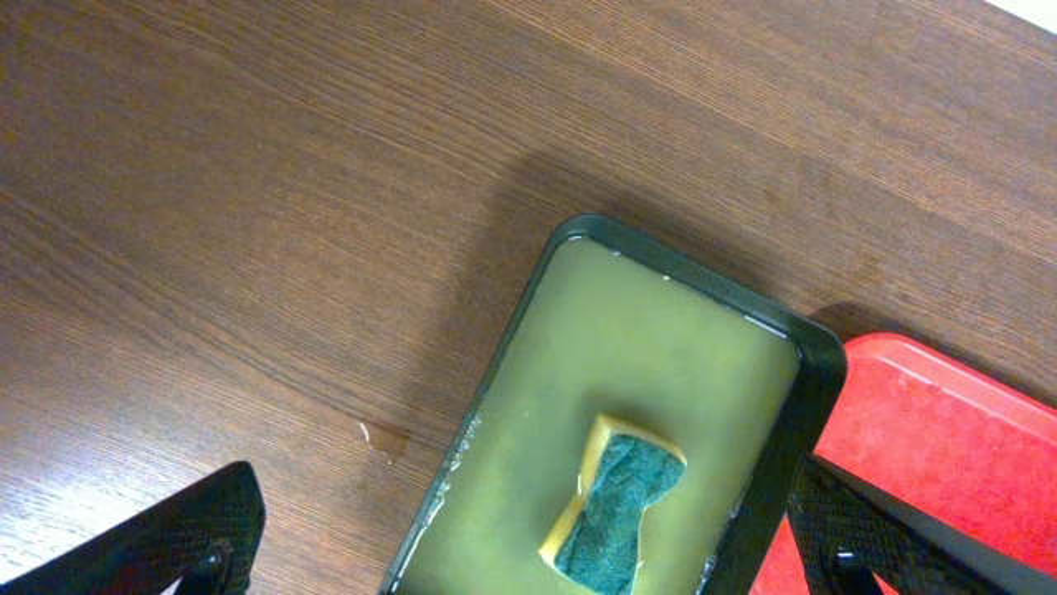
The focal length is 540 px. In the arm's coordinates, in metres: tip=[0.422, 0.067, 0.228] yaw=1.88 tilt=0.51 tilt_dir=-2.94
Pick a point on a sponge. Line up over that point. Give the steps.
Sponge: pixel (633, 468)
Where the gripper would land: (505, 372)
Gap right in the image ≈ 0.072 m
Gap up in the image ≈ -0.053 m
Image right, in the arm's axes = (cos(yaw), sin(yaw)) = (cos(1.88), sin(1.88)) = (-0.304, 0.953)
Image up, in the arm's axes = (-sin(yaw), cos(yaw)) = (-0.953, -0.304)
Move = gap right × image right + gap up × image up = 0.072 × (-0.304, 0.953) + (-0.053) × (-0.953, -0.304) = (0.029, 0.085) m
Target = tip + move = (0.422, 0.067) + (0.029, 0.085) = (0.451, 0.152) m
Distance to move = √(0.029² + 0.085²) = 0.090 m
Already lined up (within 0.02 m)? 0.090 ≥ 0.02, so no
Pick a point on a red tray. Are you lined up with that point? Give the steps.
Red tray: pixel (933, 432)
Where the gripper would land: (505, 372)
Gap right in the image ≈ 0.279 m
Gap up in the image ≈ -0.038 m
Image right, in the arm's axes = (cos(yaw), sin(yaw)) = (cos(1.88), sin(1.88)) = (-0.304, 0.953)
Image up, in the arm's axes = (-sin(yaw), cos(yaw)) = (-0.953, -0.304)
Move = gap right × image right + gap up × image up = 0.279 × (-0.304, 0.953) + (-0.038) × (-0.953, -0.304) = (-0.049, 0.277) m
Target = tip + move = (0.422, 0.067) + (-0.049, 0.277) = (0.373, 0.344) m
Distance to move = √((-0.049)² + 0.277²) = 0.281 m
Lined up (within 0.02 m)? 0.281 ≥ 0.02, so no
